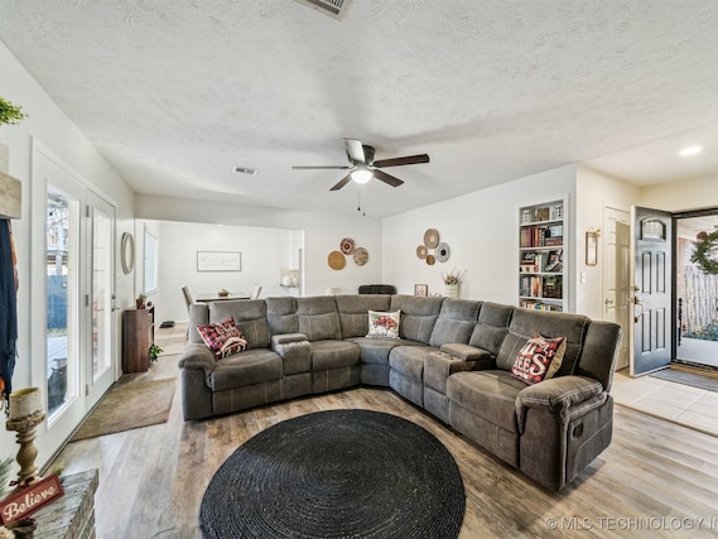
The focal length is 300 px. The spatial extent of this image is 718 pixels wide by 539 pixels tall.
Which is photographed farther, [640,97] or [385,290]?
[385,290]

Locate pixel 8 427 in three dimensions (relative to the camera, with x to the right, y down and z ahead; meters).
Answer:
(-1.25, 0.57, 1.15)

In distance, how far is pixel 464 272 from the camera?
15.6ft

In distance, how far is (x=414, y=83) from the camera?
1.98 m

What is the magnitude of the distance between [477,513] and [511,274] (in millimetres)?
3030

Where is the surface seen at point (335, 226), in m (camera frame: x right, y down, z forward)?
(-0.48, -0.90, 6.43)

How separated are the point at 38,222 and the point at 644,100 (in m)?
4.26

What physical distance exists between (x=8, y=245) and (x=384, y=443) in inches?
102

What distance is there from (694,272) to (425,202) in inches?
163

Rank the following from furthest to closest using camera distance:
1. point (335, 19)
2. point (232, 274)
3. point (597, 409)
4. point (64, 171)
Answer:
point (232, 274) → point (64, 171) → point (597, 409) → point (335, 19)

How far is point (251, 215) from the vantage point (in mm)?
5664

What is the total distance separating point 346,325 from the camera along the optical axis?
4125 millimetres

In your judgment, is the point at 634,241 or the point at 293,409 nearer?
the point at 293,409

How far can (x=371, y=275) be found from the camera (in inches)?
270

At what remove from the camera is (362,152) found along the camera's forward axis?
2.60m

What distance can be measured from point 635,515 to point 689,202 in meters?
4.26

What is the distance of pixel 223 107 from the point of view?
92.6 inches

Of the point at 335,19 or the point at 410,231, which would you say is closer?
the point at 335,19

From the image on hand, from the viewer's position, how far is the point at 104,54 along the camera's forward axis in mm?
1792

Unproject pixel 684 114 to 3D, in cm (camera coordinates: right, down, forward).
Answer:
(255, -121, 226)

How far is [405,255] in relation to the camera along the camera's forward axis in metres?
6.18

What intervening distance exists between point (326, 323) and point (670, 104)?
3831 mm

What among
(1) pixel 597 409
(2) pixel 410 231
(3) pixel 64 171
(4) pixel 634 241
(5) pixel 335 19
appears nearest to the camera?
(5) pixel 335 19
